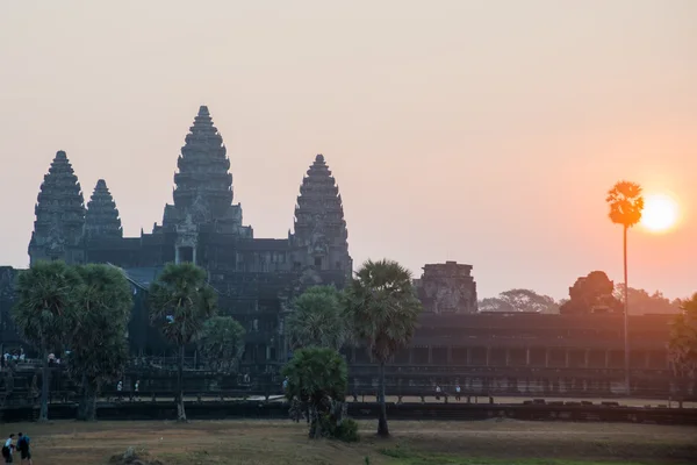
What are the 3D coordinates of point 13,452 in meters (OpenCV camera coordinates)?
(-14.50, 9.53, 70.69)

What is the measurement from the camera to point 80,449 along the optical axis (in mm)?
76250

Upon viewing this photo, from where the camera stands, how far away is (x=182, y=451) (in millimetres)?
75562

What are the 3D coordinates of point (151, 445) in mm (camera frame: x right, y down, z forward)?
(-9462, 10243, 78500)

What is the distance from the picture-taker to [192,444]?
79875 mm

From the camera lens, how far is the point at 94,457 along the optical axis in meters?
73.0

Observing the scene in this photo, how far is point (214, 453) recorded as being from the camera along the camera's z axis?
252 ft

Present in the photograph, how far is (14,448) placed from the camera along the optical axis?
7038 centimetres

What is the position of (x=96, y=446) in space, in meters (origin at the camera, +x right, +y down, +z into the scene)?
(-11.99, 10.22, 77.88)

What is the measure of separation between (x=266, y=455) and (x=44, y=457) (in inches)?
450

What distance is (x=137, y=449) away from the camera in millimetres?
73750

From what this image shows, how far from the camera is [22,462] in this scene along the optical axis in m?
68.8

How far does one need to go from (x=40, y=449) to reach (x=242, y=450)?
970cm

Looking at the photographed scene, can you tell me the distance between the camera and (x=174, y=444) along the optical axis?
79.3m
